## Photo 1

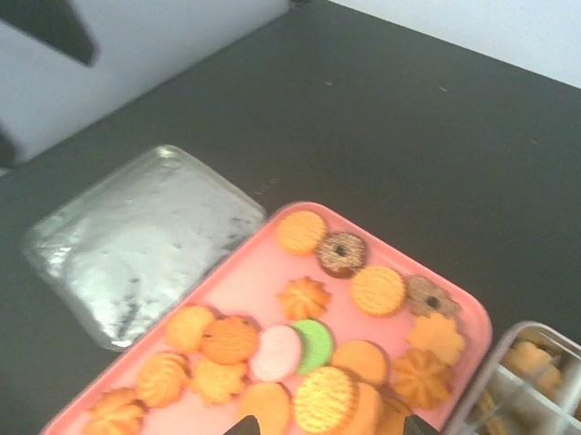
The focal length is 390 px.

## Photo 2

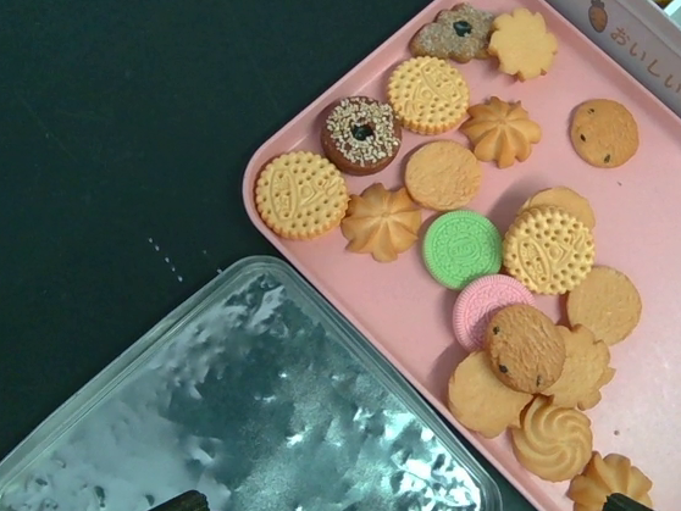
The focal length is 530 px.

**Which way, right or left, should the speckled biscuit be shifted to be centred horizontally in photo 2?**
Left.

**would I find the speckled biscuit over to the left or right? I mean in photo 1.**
Right.

